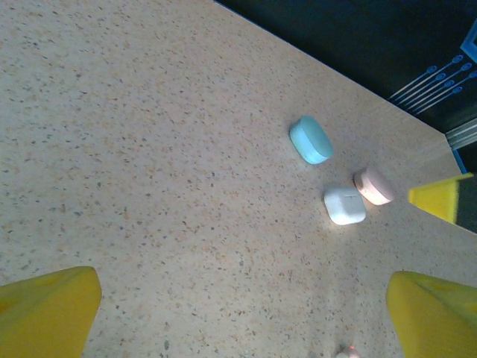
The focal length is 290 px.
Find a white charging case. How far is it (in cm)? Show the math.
Location: (343, 201)
Opposite edges: (341, 187), (348, 223)
Apparent size = sqrt((348 - 341)^2 + (223 - 187)^2) = 37 px
True size ≈ 4.3 cm
Distance = focal length * true size / apparent size = 290 * 4.3 / 37 = 33.7 cm
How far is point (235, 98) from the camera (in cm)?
33.3
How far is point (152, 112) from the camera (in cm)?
26.1
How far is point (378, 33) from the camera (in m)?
0.487
